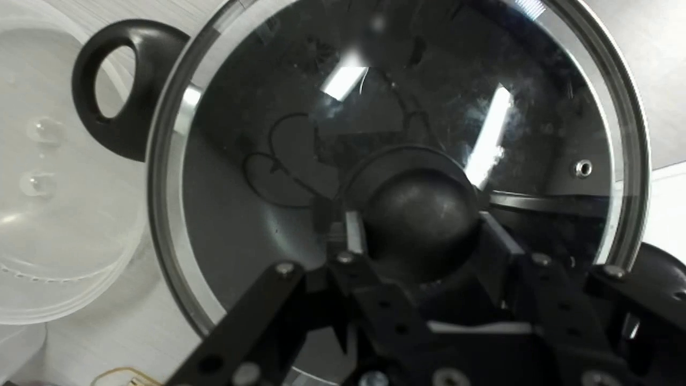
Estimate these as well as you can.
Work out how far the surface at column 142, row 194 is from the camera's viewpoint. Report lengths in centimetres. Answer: 35.0cm
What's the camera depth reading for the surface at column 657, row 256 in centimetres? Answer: 22.9cm
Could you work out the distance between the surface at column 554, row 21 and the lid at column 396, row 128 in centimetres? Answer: 9.2cm
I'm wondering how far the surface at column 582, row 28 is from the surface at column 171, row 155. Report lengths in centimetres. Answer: 21.1cm
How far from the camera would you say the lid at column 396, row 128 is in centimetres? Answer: 19.9cm
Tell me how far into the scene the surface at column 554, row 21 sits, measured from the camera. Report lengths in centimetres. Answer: 19.1cm
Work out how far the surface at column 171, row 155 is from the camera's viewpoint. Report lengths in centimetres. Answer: 20.0cm
